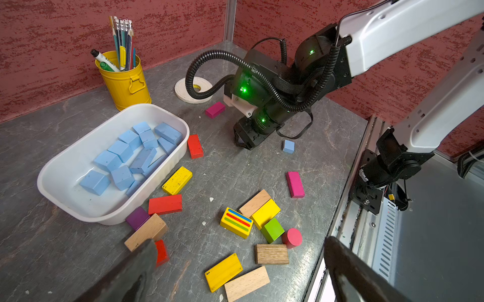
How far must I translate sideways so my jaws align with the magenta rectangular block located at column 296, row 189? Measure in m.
0.133 right
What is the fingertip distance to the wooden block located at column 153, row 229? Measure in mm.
258
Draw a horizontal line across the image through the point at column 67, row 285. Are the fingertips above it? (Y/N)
Y
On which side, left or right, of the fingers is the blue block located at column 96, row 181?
left
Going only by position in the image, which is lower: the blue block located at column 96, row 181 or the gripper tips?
the gripper tips
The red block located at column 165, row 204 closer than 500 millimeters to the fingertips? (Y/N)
Y
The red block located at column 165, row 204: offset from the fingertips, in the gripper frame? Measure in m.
0.145 left / 0.152 down / 0.188 forward
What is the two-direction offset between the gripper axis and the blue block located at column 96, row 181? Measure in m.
0.269 left / 0.107 down
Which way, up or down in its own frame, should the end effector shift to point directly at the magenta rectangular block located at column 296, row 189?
down
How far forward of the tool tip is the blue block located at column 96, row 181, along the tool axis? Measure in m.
0.197
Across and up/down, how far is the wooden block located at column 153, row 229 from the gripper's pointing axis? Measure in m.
0.148 left / 0.158 down
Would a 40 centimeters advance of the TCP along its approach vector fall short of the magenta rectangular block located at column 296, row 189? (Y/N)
N
